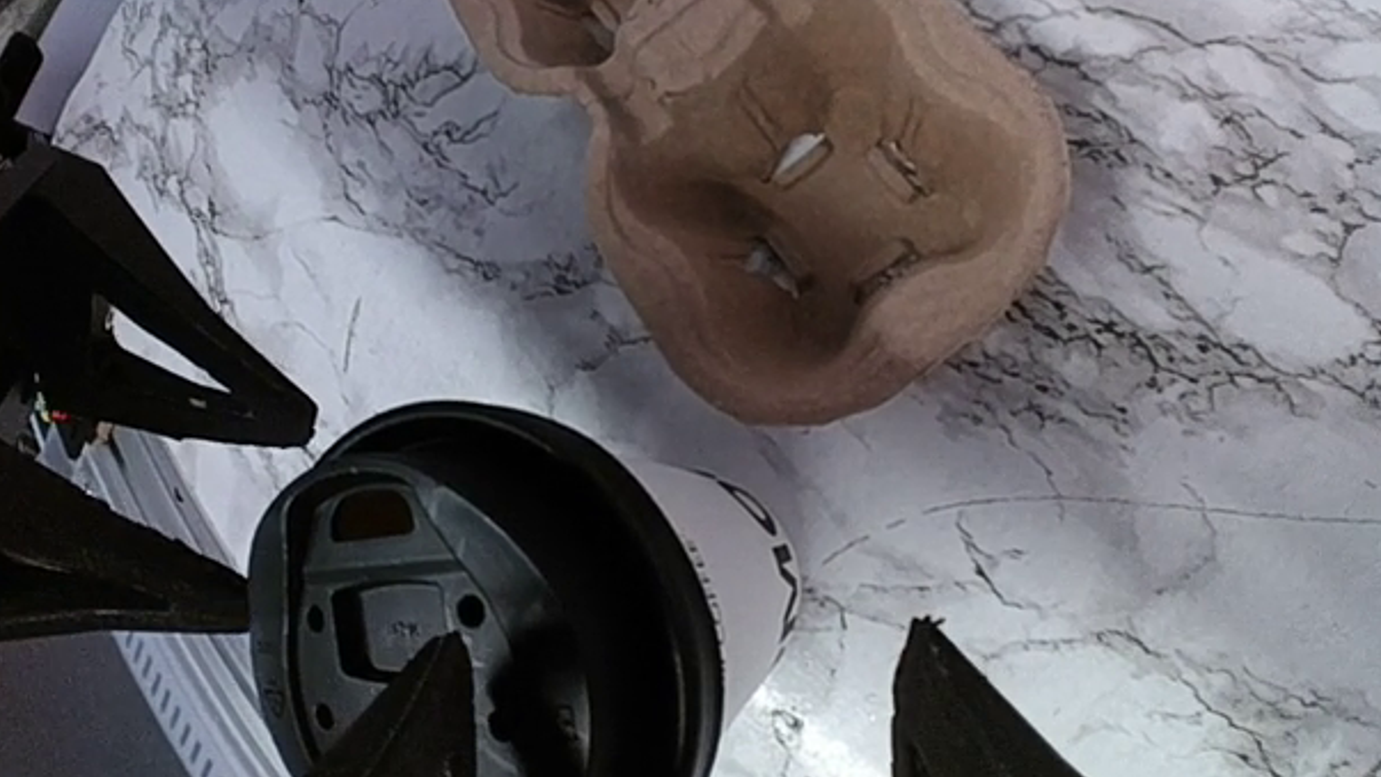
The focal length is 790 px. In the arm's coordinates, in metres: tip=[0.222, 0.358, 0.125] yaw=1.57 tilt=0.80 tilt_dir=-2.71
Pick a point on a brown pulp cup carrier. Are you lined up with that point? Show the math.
Brown pulp cup carrier: pixel (827, 177)
Spot straight below the gripper: (699, 667)
Error right in the picture ≈ -0.001 m
Error up in the picture ≈ 0.108 m
Picture right, in the arm's axes = (cos(yaw), sin(yaw)) = (cos(1.57), sin(1.57)) = (0.001, 1.000)
Picture up, in the arm's axes = (-sin(yaw), cos(yaw)) = (-1.000, 0.001)
Move = error right × picture right + error up × picture up = -0.001 × (0.001, 1.000) + 0.108 × (-1.000, 0.001) = (-0.108, -0.001) m
Target = tip + move = (0.222, 0.358) + (-0.108, -0.001) = (0.114, 0.357) m
Length of the move = √((-0.108)² + (-0.001)²) = 0.108 m
Lined up (within 0.02 m)? 0.108 ≥ 0.02, so no
